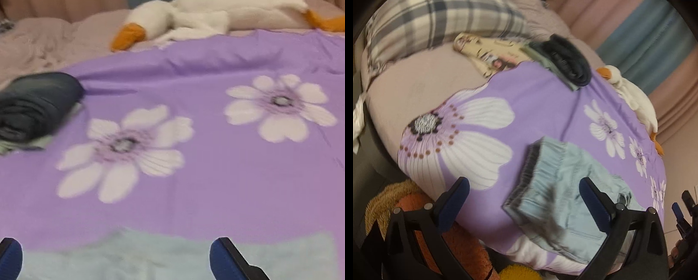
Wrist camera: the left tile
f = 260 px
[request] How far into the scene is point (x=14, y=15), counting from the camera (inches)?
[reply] 49.1
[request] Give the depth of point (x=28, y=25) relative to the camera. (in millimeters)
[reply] 1095
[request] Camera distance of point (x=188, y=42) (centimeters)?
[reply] 63.7
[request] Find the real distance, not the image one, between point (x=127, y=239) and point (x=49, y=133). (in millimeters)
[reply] 328
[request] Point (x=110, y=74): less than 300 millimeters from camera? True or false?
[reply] false
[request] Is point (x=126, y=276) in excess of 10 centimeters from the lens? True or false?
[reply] true
